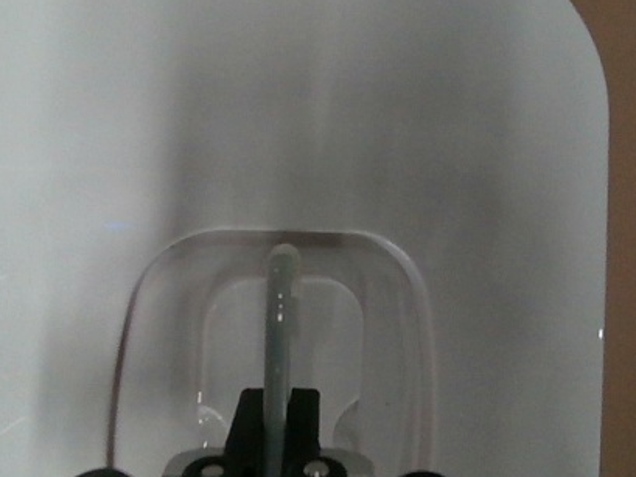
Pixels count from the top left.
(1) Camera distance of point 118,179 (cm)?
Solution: Somewhere near 18 cm.
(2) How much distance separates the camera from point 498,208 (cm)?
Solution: Around 20 cm.
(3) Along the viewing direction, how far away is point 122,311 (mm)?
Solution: 178 mm or so.
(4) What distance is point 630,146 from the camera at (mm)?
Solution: About 404 mm.
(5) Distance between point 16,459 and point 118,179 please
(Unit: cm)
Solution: Straight line: 8 cm.
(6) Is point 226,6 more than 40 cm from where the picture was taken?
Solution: no
